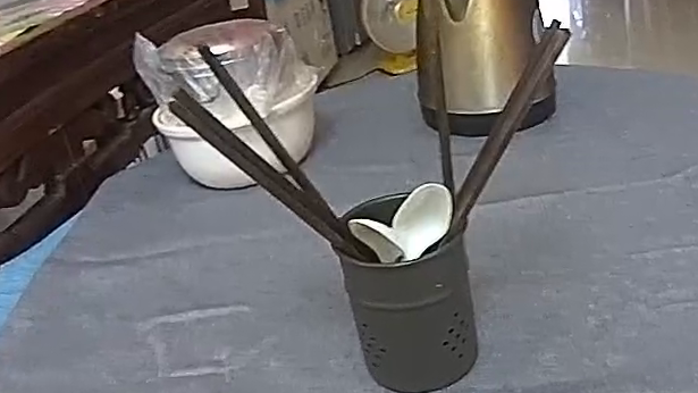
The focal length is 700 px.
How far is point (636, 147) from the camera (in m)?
0.697
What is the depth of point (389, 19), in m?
2.764
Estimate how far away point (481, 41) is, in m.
0.717
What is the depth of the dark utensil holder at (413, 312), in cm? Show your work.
Real size ≈ 7.2 cm
Opposite edges: (357, 330), (472, 303)
Apparent size = sqrt((472 - 357)^2 + (330 - 303)^2) = 118 px
Distance from the camera = focal length * real size / apparent size = 700 * 7.2 / 118 = 42.7 cm
